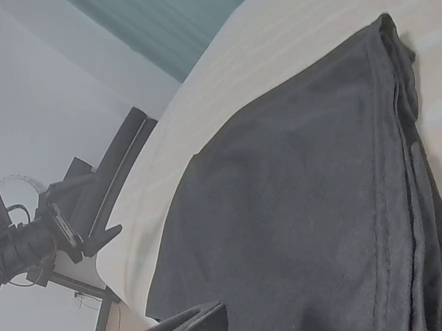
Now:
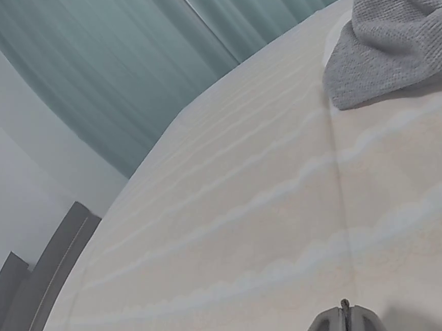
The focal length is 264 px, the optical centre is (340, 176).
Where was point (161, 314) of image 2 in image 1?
[257, 94]
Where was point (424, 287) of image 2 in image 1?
[422, 15]
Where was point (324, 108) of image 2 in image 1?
out of view
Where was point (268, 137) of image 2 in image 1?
out of view
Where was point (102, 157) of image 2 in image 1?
[156, 66]
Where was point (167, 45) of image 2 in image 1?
out of view
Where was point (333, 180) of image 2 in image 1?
out of view
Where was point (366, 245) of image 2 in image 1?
[395, 11]
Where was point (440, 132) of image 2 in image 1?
out of view
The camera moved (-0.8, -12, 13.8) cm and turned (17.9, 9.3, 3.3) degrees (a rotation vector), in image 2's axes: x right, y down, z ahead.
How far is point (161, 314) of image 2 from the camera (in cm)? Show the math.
In image 1: (257, 94)
Lens distortion: too large to triangulate
Depth by eye ~ 19.2 cm
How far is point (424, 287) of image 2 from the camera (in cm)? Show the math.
In image 1: (422, 15)
Lens distortion: too large to triangulate
Depth by eye ~ 10.5 cm
